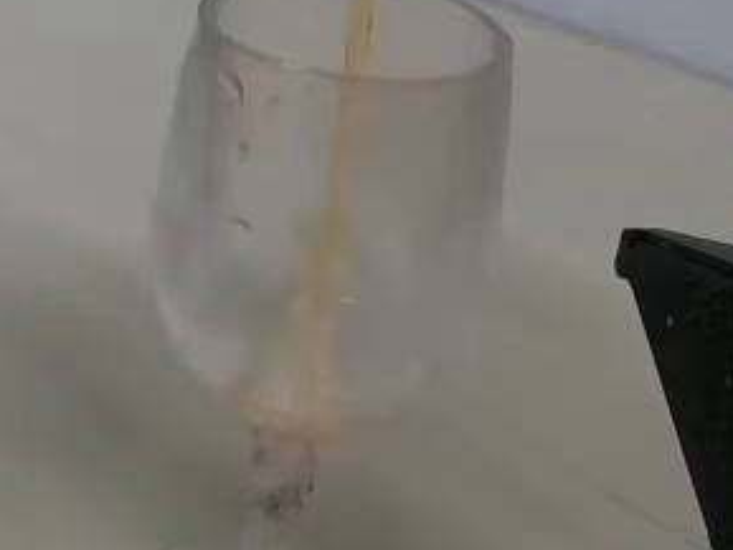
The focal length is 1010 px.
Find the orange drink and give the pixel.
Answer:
(356,39)

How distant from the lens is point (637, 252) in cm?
11.0

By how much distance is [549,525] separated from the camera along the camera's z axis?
0.34 meters

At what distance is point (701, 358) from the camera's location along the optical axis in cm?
9.7

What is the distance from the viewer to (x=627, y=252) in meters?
0.11

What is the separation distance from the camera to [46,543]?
11.43 inches

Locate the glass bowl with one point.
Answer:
[325, 204]

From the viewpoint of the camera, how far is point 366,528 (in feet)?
1.06
